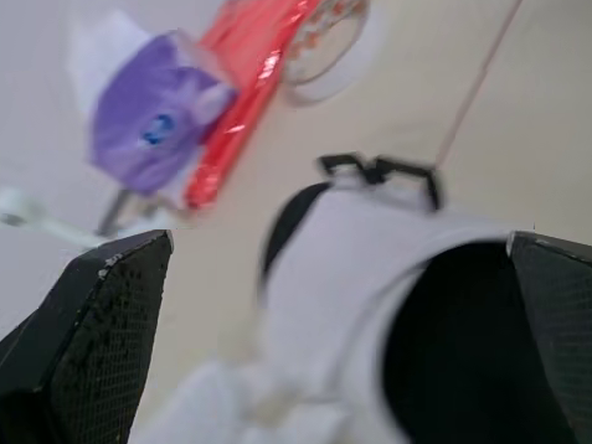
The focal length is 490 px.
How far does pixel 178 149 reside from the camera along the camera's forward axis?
377 millimetres

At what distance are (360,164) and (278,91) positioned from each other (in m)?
0.176

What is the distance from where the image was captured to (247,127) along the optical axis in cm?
38.6

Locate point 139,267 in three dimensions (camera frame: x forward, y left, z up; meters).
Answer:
(0.082, 0.026, -0.008)

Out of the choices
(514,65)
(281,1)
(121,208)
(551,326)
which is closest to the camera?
(551,326)

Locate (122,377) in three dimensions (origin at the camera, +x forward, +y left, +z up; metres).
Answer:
(0.074, 0.026, -0.023)

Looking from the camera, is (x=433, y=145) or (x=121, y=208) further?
(x=121, y=208)

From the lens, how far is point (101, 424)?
6.8 centimetres

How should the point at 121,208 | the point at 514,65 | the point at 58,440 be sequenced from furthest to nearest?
the point at 121,208, the point at 514,65, the point at 58,440

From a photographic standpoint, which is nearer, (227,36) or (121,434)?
(121,434)

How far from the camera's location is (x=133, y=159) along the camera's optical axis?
1.253 feet

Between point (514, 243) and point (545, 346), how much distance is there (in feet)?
0.074

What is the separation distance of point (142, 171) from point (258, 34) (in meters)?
0.165

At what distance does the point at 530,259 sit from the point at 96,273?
7.8cm

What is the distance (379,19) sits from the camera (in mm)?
335

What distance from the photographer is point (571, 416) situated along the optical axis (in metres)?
0.082

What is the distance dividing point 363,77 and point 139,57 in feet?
0.606

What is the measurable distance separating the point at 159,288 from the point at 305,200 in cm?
17.3

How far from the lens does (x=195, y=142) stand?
380mm

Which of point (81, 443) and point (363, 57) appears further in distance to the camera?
point (363, 57)

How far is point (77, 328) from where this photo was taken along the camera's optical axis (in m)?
0.062

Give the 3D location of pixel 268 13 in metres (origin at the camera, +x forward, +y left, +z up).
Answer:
(0.443, 0.025, 0.192)

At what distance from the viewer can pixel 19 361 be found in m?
0.058
